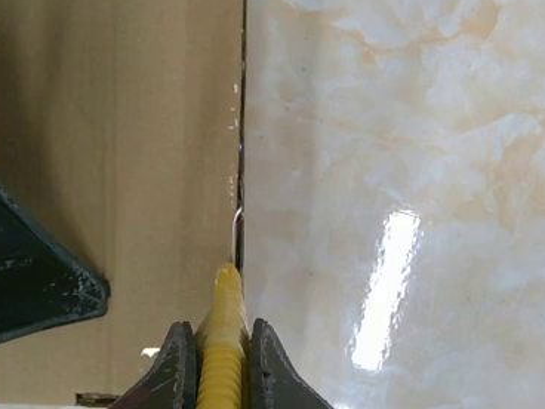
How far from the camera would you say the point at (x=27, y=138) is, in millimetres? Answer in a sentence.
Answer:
In this image, the depth of the point at (x=27, y=138) is roughly 214 mm.
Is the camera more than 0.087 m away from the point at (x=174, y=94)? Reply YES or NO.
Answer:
YES
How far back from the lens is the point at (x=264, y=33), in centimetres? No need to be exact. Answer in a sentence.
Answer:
The point at (x=264, y=33) lies at roughly 26 cm from the camera.
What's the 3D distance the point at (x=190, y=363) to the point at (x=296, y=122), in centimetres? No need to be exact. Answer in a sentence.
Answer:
The estimated distance from the point at (x=296, y=122) to the point at (x=190, y=363) is 17 cm.
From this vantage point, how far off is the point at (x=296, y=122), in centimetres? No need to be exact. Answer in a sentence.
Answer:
Measured from the camera, the point at (x=296, y=122) is 26 cm away.
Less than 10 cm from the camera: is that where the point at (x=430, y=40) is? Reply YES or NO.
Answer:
NO
